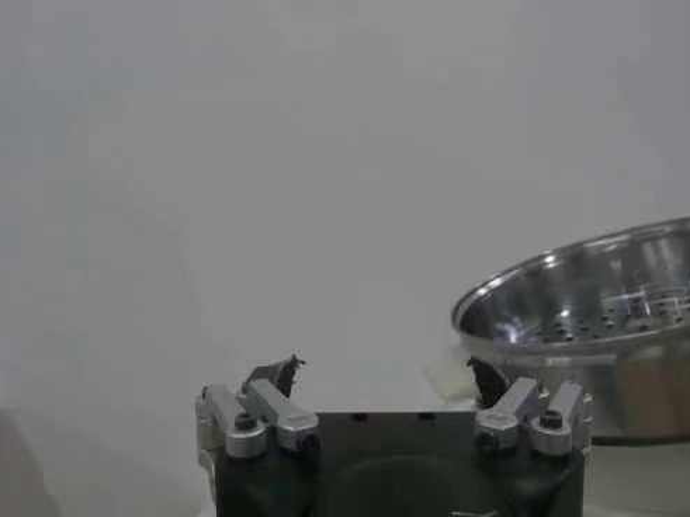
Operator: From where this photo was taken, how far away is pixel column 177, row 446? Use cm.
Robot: I'd say 70.9 cm.
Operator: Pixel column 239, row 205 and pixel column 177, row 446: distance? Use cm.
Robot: ~37.8 cm
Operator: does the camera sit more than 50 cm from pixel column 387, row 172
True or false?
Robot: True
